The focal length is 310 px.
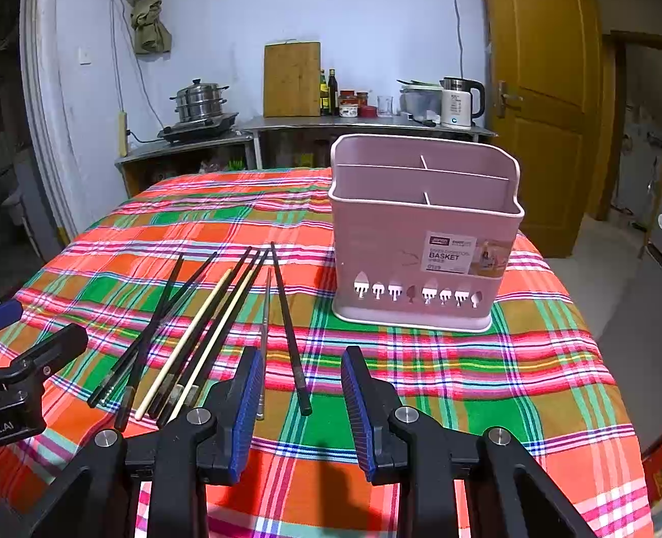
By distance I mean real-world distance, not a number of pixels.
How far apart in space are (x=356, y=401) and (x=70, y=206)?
1.531m

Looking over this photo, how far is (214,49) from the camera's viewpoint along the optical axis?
1.362 meters

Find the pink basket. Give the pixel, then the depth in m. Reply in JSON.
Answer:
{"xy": [424, 252], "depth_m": 0.220}

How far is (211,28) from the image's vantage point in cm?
128.9

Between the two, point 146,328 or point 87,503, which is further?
point 146,328

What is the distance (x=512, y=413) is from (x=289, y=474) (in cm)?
15.6

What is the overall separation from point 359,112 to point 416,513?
167.1 cm

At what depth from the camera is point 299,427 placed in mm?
182

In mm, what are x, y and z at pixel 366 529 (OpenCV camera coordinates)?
(23, 135, 121)

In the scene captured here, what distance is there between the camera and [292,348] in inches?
9.47

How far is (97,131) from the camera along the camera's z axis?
41.35 inches

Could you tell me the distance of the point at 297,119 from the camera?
1.398m

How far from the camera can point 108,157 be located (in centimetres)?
115.5

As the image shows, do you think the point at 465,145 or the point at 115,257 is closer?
the point at 465,145

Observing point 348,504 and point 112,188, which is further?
point 112,188

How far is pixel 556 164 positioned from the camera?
1.338 metres

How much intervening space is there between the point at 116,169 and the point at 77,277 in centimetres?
126.0

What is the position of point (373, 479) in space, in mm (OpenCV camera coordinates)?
(12, 51, 64)
